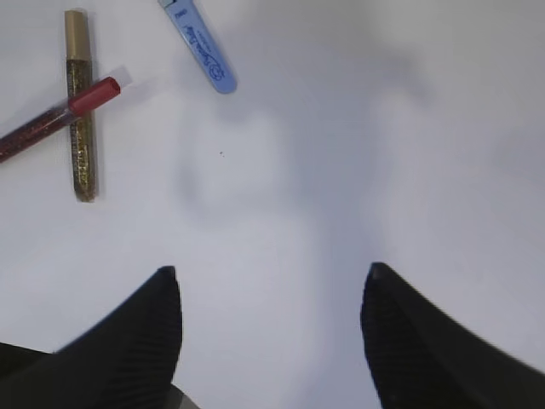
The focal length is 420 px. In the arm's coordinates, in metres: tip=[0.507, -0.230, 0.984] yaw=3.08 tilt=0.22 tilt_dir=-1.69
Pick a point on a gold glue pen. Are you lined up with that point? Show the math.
Gold glue pen: at (82, 145)
Going straight down, the gripper lands at: (262, 170)
Error right in the picture ≈ -0.125 m
Error up in the picture ≈ 0.019 m
Picture right, in the arm's axes = (cos(yaw), sin(yaw)) = (cos(3.08), sin(3.08)) = (-0.998, 0.062)
Picture up, in the arm's axes = (-sin(yaw), cos(yaw)) = (-0.062, -0.998)
Move = error right × picture right + error up × picture up = -0.125 × (-0.998, 0.062) + 0.019 × (-0.062, -0.998) = (0.124, -0.027) m
Goal = tip + move = (0.507, -0.230) + (0.124, -0.027) = (0.631, -0.257) m
Distance to move = √(0.124² + (-0.027)²) = 0.127 m
Lined up (within 0.02 m)? 0.127 ≥ 0.02, so no
